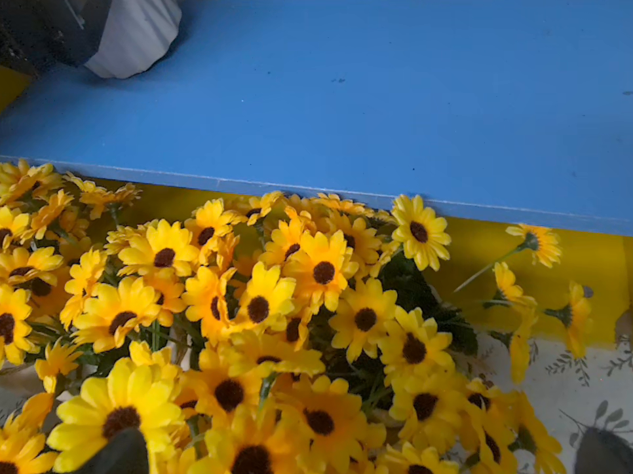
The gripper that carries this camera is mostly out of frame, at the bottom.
- finger-to-blue board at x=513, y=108 gap: 22.8 cm
